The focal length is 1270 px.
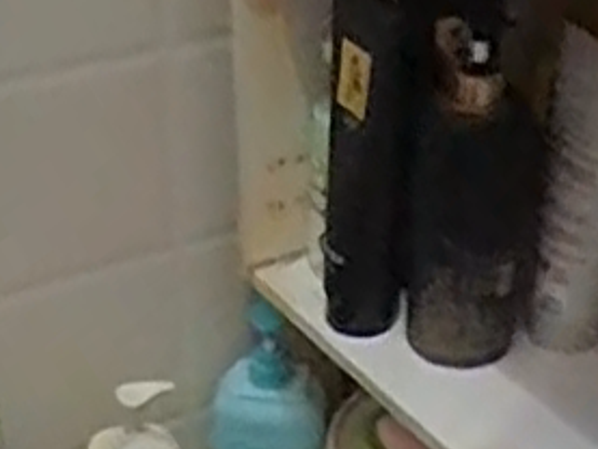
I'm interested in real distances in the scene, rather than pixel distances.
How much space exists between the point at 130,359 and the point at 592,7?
0.413 m

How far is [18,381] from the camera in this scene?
90.4 centimetres

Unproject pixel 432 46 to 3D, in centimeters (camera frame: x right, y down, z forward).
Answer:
(8.1, -10.7, 77.4)

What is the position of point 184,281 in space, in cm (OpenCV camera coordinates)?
(-8.5, 4.3, 94.5)

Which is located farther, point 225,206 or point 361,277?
point 225,206

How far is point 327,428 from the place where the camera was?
3.159ft

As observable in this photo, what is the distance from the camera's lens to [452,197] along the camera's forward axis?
2.496ft

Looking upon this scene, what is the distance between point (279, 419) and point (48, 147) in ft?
0.879

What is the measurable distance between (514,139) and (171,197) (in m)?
0.279

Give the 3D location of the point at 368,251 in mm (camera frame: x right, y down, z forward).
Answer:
(44, 17, 804)

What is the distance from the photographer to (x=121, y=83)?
83.9 cm

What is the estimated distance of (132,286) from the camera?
0.928 m

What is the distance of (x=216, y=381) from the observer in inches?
39.15

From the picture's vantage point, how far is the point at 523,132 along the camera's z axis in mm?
743

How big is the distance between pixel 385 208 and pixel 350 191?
2.9 cm

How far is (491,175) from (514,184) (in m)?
0.016

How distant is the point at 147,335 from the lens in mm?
944

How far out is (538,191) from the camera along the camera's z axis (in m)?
0.760

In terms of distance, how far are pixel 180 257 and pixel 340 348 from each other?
178 mm
